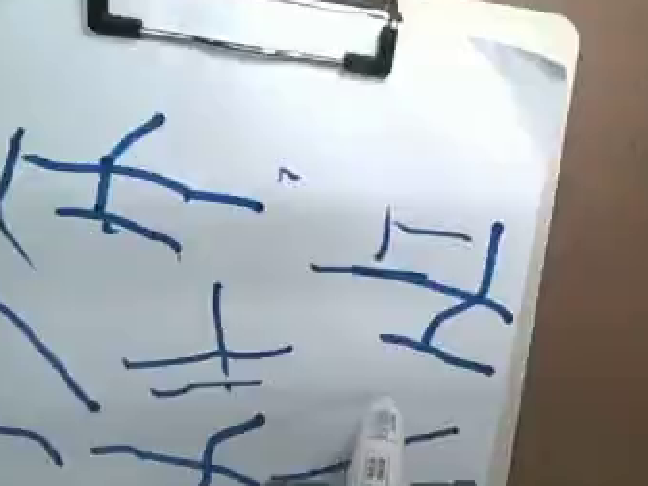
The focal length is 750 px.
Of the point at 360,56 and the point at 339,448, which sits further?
the point at 339,448

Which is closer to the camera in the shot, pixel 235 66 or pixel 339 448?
pixel 235 66

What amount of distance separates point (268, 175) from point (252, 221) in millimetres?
16

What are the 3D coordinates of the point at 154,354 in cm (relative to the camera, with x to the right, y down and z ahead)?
(-5.7, 3.8, 26.1)

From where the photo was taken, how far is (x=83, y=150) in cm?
25.1

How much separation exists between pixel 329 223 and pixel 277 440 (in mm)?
80

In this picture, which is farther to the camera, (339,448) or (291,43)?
(339,448)

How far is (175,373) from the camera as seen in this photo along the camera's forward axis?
0.861ft

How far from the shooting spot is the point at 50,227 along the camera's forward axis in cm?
25.4

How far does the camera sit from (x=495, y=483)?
0.893 feet

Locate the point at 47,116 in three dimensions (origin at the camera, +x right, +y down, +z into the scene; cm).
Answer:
(-8.6, -3.9, 24.9)

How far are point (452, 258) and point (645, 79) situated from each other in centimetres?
9.3

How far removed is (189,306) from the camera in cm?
25.9

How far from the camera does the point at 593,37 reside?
0.827 ft

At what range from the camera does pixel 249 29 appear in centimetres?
24.5

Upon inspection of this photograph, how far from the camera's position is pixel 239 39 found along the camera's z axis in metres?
0.25

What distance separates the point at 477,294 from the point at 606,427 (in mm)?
76

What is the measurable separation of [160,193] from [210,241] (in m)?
0.02

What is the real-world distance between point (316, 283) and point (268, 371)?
3.6cm

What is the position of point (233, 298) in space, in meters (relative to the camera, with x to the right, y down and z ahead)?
(-0.030, 0.019, 0.259)

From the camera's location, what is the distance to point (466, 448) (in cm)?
27.0
